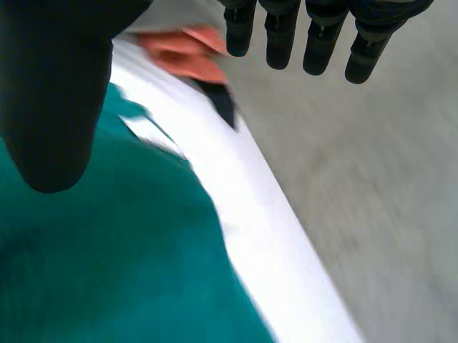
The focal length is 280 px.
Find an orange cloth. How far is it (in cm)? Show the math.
Location: (183, 51)
Opposite edges: (182, 29), (182, 76)
Apparent span = 76 - 29 = 47 px
Actual span: about 7.3 cm
Distance = focal length * actual span / apparent span = 280 * 7.3 / 47 = 43.5 cm
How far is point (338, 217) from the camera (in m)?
0.571
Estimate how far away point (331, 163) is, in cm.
59.5
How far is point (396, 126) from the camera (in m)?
0.543
